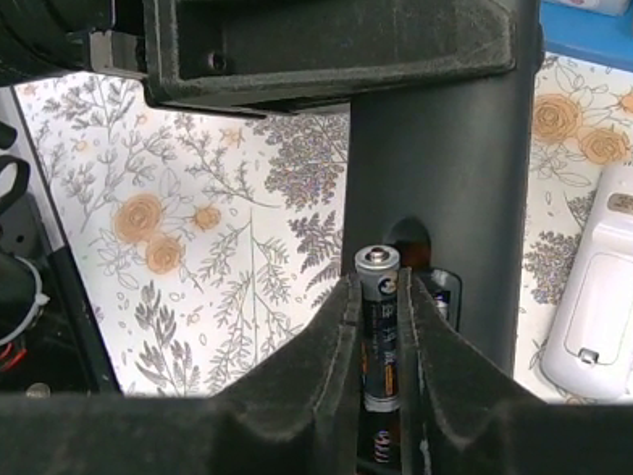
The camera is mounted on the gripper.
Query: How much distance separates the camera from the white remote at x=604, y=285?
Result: about 334 mm
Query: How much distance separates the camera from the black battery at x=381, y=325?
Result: about 139 mm
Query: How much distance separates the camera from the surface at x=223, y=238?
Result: about 452 mm
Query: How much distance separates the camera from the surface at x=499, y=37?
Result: about 130 mm
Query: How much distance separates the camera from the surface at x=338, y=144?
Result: about 453 mm
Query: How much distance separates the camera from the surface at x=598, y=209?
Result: about 357 mm
